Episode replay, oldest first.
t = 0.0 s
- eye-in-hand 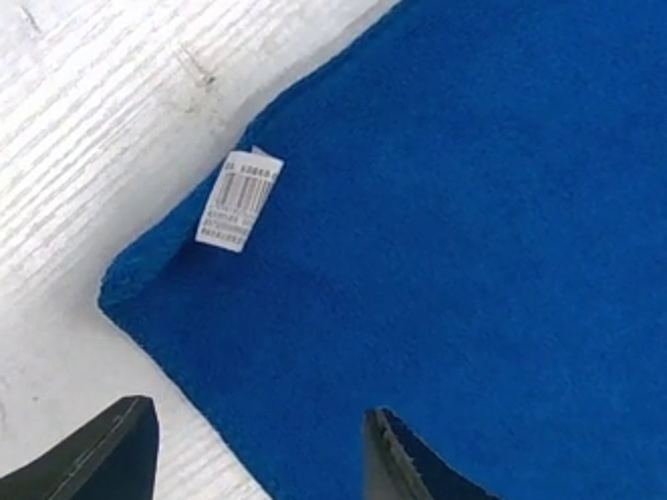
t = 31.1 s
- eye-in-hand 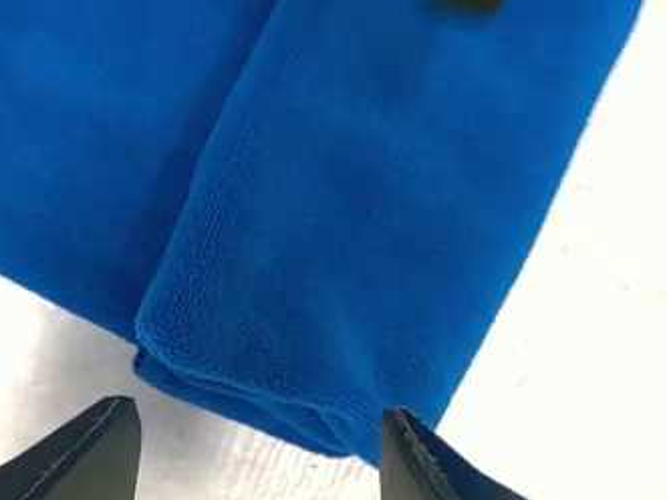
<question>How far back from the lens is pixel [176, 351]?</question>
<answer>The camera depth at pixel [176, 351] is 19.4 centimetres.</answer>
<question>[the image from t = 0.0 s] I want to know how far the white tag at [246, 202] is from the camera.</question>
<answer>From where the picture was taken, the white tag at [246, 202] is about 20.5 centimetres away.</answer>
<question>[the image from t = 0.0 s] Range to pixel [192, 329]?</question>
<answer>From the look of it, pixel [192, 329] is 21.3 centimetres from the camera.</answer>
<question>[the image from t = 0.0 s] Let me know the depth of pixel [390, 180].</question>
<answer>Pixel [390, 180] appears at a camera distance of 21.5 centimetres.</answer>
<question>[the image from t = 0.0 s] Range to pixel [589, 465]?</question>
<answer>Along the camera's viewing axis, pixel [589, 465] is 23.8 centimetres out.</answer>
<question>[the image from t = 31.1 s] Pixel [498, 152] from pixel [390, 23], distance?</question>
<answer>From pixel [498, 152] to pixel [390, 23] it is 4.5 centimetres.</answer>
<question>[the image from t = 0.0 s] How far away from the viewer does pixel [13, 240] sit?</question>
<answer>Measured from the camera, pixel [13, 240] is 20.2 centimetres away.</answer>
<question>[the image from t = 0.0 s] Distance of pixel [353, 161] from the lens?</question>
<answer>The image puts pixel [353, 161] at a depth of 21.3 centimetres.</answer>
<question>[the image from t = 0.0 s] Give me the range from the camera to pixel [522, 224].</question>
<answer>The camera depth at pixel [522, 224] is 22.3 centimetres.</answer>
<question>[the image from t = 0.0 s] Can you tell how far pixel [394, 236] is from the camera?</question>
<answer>From the look of it, pixel [394, 236] is 21.8 centimetres from the camera.</answer>
